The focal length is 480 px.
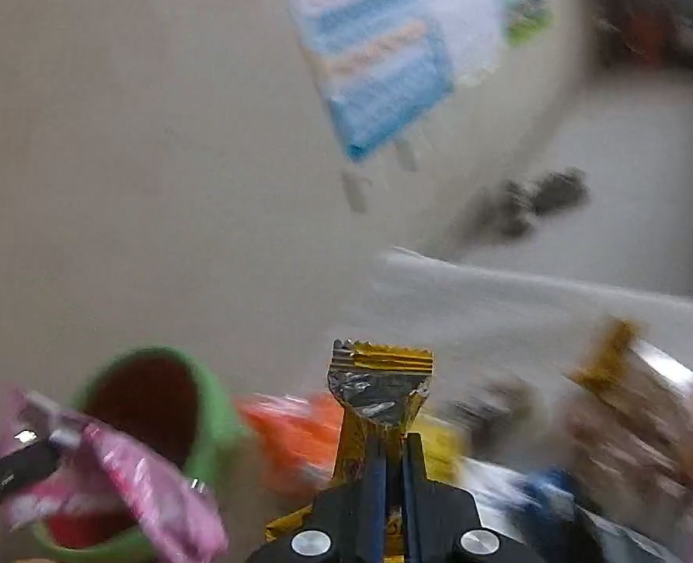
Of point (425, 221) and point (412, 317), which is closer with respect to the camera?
point (412, 317)

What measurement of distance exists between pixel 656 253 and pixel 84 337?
1.163 meters

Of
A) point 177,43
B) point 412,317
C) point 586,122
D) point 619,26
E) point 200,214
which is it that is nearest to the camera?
point 412,317

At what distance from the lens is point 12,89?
418 millimetres

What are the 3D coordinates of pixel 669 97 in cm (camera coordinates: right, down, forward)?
(134.1, -83.6, 159.3)

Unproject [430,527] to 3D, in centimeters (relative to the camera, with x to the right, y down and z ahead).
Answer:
(1.5, 4.4, 7.7)

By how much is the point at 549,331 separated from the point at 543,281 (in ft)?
0.201

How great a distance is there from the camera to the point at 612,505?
19.8 cm

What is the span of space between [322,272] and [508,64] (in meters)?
0.916

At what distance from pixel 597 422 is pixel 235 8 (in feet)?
2.268

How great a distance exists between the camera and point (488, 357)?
35.9 centimetres

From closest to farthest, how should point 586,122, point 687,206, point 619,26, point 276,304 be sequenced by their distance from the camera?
1. point 276,304
2. point 687,206
3. point 586,122
4. point 619,26

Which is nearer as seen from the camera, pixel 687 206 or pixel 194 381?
pixel 194 381

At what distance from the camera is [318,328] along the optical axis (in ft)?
2.897

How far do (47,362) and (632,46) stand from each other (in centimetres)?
263.8

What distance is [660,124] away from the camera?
1.433 metres

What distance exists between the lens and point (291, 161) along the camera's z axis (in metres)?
0.767

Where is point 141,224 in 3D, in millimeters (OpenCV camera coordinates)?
(-272, -81, 591)

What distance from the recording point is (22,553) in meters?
0.481

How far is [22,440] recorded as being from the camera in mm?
205

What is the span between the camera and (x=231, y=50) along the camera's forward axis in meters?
0.632

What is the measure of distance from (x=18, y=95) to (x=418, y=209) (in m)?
0.833

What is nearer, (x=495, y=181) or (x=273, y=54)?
(x=273, y=54)
